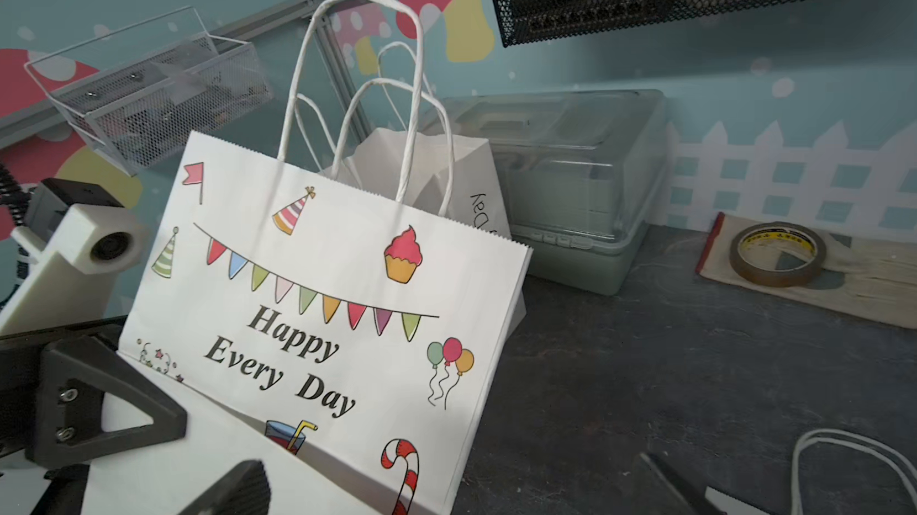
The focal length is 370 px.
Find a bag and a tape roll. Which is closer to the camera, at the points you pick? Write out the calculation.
Bag: at (323, 307), depth ≈ 20.2 cm
Tape roll: at (776, 231), depth ≈ 53.2 cm
Depths: 20.2 < 53.2
Answer: bag
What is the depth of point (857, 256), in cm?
48.4
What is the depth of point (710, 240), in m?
0.568
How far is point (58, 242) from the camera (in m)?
0.200
